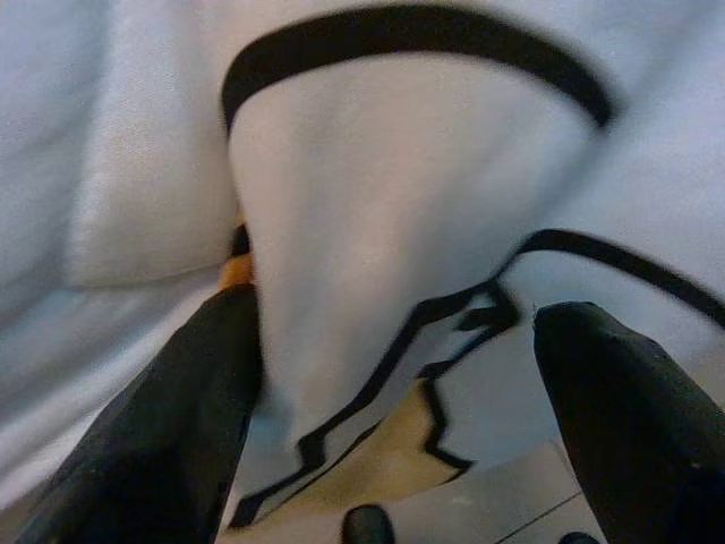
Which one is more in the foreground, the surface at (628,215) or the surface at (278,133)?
The surface at (278,133).
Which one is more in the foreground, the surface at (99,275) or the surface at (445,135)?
The surface at (445,135).
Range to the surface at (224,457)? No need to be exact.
73 millimetres.
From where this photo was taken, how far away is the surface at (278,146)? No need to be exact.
64 millimetres.
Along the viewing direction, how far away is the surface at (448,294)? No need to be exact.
79 millimetres.
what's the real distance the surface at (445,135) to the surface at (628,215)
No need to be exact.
55 millimetres.
